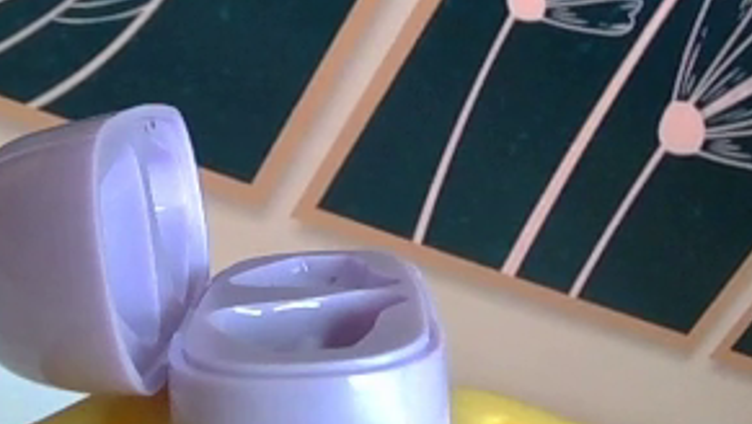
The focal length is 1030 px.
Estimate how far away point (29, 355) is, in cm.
7.3
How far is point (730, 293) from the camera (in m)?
0.711
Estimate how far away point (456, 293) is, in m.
0.653
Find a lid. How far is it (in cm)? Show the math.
Position in the image: (81, 241)
Edge pixels: (63, 127), (97, 391)
Size in the image = sqrt((97 - 63)**2 + (391 - 127)**2) = 266 px
Physical size ~ 1.9 cm
Depth = focal length * physical size / size in the image = 1030 * 1.9 / 266 = 7.4 cm
